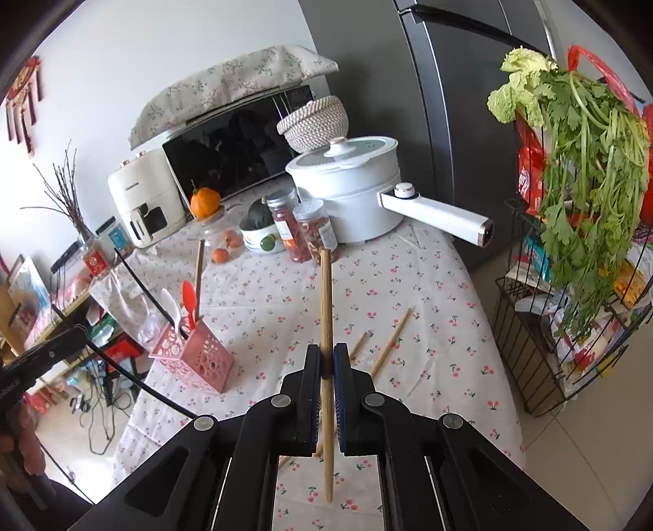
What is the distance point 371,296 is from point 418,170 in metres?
0.451

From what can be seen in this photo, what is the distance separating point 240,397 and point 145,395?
22.9 centimetres

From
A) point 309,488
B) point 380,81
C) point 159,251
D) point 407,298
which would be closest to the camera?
point 309,488

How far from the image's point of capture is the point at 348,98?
28.05 inches

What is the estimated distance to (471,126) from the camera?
1.468 feet

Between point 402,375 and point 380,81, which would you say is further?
point 380,81

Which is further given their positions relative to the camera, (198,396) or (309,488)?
(198,396)

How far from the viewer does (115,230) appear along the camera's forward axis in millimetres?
612

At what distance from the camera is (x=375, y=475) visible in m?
0.198

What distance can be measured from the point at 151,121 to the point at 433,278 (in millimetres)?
739

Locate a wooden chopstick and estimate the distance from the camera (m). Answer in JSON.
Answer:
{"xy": [325, 311], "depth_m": 0.131}

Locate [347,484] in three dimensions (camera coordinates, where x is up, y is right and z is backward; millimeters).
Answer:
(-199, 19, -197)

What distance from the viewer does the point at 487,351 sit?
26.1 cm

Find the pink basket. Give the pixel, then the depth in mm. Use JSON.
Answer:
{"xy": [192, 360], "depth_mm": 284}

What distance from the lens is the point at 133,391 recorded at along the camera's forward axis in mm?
674

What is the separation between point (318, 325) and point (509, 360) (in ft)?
1.497

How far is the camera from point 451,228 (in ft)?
1.077

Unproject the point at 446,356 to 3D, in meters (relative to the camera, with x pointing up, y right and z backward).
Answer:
(-0.085, 0.146, -0.280)

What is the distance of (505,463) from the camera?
44mm
